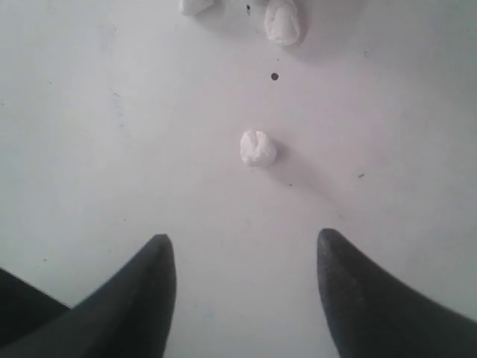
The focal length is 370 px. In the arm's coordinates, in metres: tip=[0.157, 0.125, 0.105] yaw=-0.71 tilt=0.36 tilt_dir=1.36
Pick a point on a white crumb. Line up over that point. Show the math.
White crumb: at (257, 148)
Going straight down, the gripper lands at: (266, 214)
Offset right in the image ≈ -0.005 m
Offset up in the image ≈ 0.039 m
Image right, in the arm's axes = (cos(yaw), sin(yaw)) = (cos(-0.71), sin(-0.71)) = (0.758, -0.652)
Image up, in the arm's axes = (-sin(yaw), cos(yaw)) = (0.652, 0.758)
Move = offset right × image right + offset up × image up = -0.005 × (0.758, -0.652) + 0.039 × (0.652, 0.758) = (0.022, 0.033) m
Target = tip + move = (0.157, 0.125) + (0.022, 0.033) = (0.179, 0.158) m
Distance to move = √(0.022² + 0.033²) = 0.040 m
Already lined up (within 0.02 m)? 0.040 ≥ 0.02, so no
